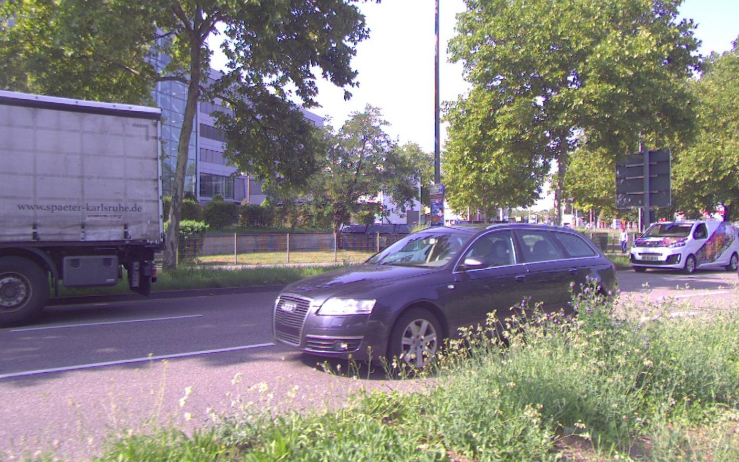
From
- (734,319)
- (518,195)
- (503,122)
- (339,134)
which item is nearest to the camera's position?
(734,319)

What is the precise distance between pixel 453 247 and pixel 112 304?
6587 mm

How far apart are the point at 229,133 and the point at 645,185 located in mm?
20848

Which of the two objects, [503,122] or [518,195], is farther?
[518,195]

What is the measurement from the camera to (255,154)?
14852 millimetres

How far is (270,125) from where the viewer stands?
54.0ft

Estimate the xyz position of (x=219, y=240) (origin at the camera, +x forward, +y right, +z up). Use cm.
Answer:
(3077, -914, -53)

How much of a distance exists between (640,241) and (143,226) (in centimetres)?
1761

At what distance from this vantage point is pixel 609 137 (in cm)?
2414

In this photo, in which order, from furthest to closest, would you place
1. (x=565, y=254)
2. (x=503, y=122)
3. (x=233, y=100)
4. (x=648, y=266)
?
(x=503, y=122)
(x=648, y=266)
(x=233, y=100)
(x=565, y=254)

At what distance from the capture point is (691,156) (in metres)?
35.5

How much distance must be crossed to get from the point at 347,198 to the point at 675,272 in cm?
2087

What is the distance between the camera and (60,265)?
794 cm

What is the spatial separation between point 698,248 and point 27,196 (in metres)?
21.0

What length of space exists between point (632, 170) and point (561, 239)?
2235cm

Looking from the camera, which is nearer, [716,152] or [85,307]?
[85,307]

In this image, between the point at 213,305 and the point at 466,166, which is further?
the point at 466,166

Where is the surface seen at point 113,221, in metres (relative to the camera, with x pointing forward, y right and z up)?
(8.33, -4.27, 0.15)

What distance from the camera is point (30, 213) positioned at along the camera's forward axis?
7.63m

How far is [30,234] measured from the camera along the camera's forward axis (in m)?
7.66

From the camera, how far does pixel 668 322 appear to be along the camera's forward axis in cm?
533

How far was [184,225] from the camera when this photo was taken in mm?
21842

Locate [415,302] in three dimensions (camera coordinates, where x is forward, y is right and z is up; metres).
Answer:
(5.18, 0.45, -0.67)
